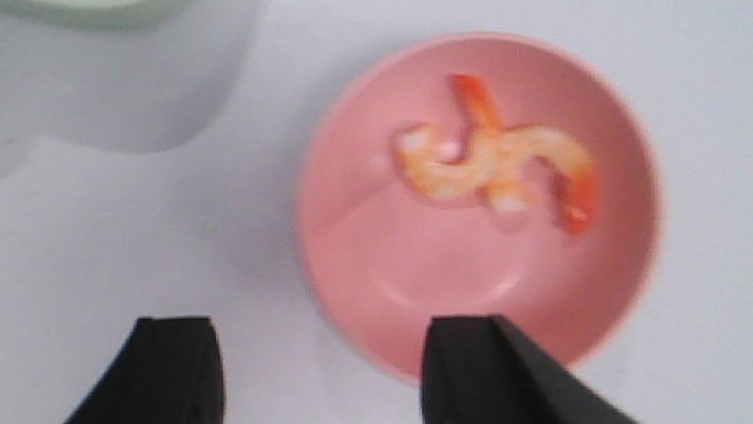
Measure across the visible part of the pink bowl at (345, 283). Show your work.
Real span: about 13.7 cm
Edge pixels: (297, 221), (658, 186)
Apparent span = sqrt((658 - 297)^2 + (221 - 186)^2) = 363 px
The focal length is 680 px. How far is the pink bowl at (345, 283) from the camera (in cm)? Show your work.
Distance = focal length * real span / apparent span = 680 * 13.7 / 363 = 25.7 cm
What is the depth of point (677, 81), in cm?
32.7
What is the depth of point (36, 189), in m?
0.309
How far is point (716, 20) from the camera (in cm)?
33.3
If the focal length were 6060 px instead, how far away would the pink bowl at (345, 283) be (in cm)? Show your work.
Distance = focal length * real span / apparent span = 6060 * 13.7 / 363 = 228.7 cm
